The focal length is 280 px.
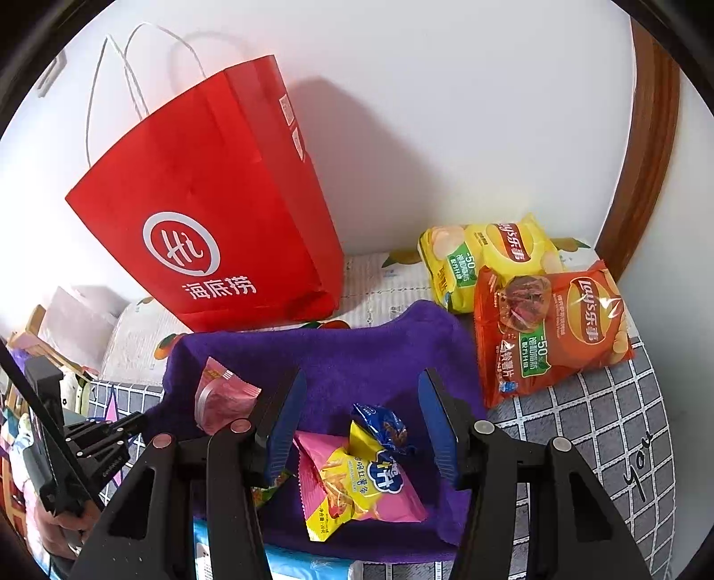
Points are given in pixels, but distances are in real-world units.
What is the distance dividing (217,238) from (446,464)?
22.1 centimetres

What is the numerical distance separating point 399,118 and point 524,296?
215mm

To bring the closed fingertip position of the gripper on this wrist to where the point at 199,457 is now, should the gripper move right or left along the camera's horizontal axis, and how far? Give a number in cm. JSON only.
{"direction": "left", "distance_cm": 5.0}

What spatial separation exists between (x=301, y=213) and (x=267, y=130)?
8.0 centimetres

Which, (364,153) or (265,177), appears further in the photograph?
(364,153)

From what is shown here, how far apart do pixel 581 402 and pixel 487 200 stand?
0.887 ft

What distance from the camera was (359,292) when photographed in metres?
0.338

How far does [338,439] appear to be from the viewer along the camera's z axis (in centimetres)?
19.7

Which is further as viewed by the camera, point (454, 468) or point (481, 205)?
point (481, 205)

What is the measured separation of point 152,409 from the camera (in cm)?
22.9

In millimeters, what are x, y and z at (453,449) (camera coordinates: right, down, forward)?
(27, 44, 71)

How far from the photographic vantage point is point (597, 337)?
18.9 cm

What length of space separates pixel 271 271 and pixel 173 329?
0.870 ft

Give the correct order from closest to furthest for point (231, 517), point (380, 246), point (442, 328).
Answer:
1. point (231, 517)
2. point (442, 328)
3. point (380, 246)

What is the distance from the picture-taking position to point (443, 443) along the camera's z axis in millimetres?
79

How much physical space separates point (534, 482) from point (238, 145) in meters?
0.222

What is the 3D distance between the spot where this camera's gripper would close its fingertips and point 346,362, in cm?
14.1

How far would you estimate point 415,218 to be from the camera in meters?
0.341

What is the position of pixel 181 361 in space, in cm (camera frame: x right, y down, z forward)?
(-22.4, 7.2, 28.2)

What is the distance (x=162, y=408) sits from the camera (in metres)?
0.237

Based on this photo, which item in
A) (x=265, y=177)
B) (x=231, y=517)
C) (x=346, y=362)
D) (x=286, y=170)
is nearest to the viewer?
(x=231, y=517)

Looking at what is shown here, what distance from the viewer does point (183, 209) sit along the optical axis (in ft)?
0.568

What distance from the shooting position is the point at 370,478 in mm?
161

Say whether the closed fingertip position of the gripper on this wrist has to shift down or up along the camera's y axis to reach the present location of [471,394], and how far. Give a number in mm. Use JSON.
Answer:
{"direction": "down", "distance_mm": 37}

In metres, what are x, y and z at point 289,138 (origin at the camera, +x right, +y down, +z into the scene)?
(-0.063, -0.142, 0.199)

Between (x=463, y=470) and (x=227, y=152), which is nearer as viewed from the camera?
(x=463, y=470)

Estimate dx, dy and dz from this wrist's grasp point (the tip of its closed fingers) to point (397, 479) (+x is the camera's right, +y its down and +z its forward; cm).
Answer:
(2.5, 9.1, 3.9)
